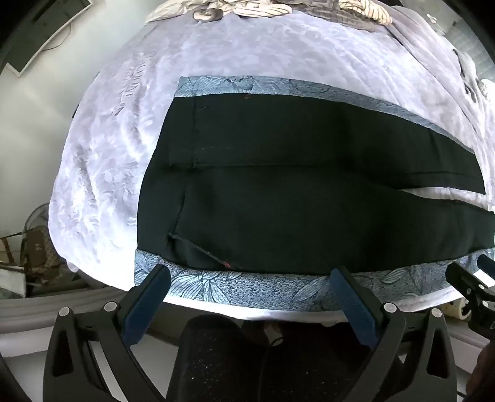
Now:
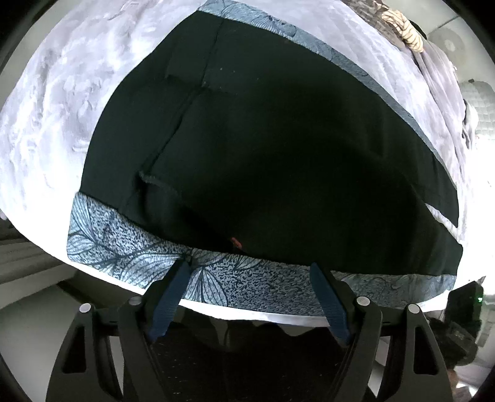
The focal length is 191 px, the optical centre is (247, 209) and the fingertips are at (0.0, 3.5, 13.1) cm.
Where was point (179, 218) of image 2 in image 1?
[195, 255]
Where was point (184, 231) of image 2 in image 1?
[198, 262]
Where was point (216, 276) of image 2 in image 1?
[218, 285]
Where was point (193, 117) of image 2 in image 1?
[191, 193]
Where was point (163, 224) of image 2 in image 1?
[187, 259]
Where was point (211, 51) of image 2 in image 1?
[193, 134]
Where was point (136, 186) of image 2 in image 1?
[168, 241]
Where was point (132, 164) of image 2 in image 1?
[163, 228]
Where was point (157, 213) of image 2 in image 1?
[182, 254]
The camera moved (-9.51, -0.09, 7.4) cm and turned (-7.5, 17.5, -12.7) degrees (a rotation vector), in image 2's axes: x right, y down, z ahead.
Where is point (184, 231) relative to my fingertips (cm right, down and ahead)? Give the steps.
Match in image 1: (198, 262)
Lens distortion: small
With the camera's turn undone = (198, 262) rotated by (7.5, -17.5, 12.7) degrees = (121, 221)
Shift in x = 121 - 184 = -63 px
Pixels from centre = 121 - 247 = -126 px
Depth = (focal length * move right - pixels from centre * move ahead) / shift = (191 * (-9.51) - (-126) * 7.4) / (-63) = (-1816.41 - (-932.4)) / (-63) = -884.01 / (-63) = 14.0 cm
Right of the camera ≈ -4.8 cm
Down from the camera ≈ 1.7 cm
From the fingertips = (right, down, depth) - fingertips = (-4.8, 1.7, 14.0) - (0.0, 3.5, 13.1) = (-4.8, -1.8, 0.9) cm
Between the fingers? no
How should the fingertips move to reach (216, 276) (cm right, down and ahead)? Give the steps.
Match in image 1: (218, 285)
Lens distortion: small
With the camera's turn undone = (218, 285) rotated by (7.5, -17.5, 12.7) degrees = (141, 249)
Shift in x = 141 - 216 = -75 px
Pixels from centre = 141 - 247 = -106 px
Depth = (focal length * move right - pixels from centre * move ahead) / shift = (191 * (-9.51) - (-106) * 7.4) / (-75) = (-1816.41 - (-784.4)) / (-75) = -1032.01 / (-75) = 13.8 cm
Right of the camera ≈ -2.4 cm
Down from the camera ≈ 5.1 cm
From the fingertips = (right, down, depth) - fingertips = (-2.4, 5.1, 13.8) - (0.0, 3.5, 13.1) = (-2.4, 1.6, 0.7) cm
Between the fingers? no
